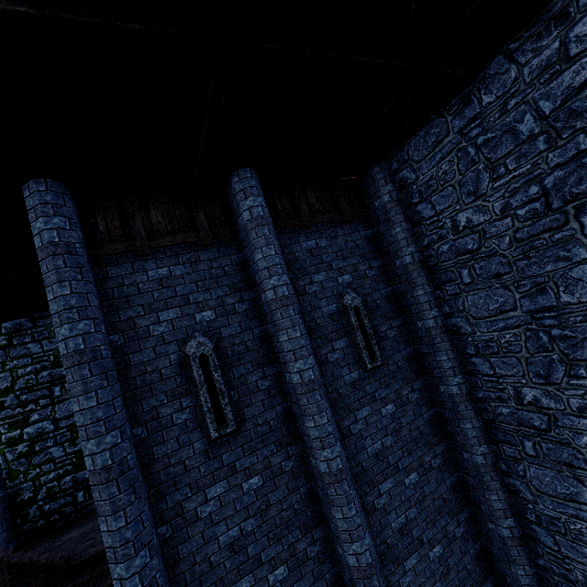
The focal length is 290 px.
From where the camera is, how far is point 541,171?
4.43 m

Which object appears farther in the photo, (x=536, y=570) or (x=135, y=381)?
(x=536, y=570)

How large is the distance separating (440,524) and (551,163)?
716 centimetres

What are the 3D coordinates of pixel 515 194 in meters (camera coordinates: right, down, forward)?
(3.62, -1.61, 4.79)

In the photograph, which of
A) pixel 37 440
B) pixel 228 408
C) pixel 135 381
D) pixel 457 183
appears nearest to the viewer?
pixel 135 381

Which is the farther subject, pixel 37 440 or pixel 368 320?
pixel 37 440

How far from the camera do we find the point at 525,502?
586cm

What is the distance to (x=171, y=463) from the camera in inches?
183

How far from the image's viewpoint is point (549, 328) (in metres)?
4.80

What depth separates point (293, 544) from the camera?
5086 mm

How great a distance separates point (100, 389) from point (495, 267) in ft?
21.6

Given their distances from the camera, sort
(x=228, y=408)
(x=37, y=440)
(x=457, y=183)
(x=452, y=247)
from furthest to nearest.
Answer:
1. (x=37, y=440)
2. (x=452, y=247)
3. (x=457, y=183)
4. (x=228, y=408)

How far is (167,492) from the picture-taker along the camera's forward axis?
14.9ft

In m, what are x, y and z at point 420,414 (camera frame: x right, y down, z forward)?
(2.90, 2.75, 6.70)

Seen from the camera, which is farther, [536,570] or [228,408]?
[536,570]

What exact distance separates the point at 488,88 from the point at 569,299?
359cm

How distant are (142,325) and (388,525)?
239 inches

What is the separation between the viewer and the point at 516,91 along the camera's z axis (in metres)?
4.46

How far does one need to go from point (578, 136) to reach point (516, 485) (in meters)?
6.36

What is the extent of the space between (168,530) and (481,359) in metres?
6.33

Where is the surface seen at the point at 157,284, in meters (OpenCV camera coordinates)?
(-2.38, -0.15, 5.12)

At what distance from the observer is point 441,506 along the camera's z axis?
639 centimetres

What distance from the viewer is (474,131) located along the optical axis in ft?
16.7
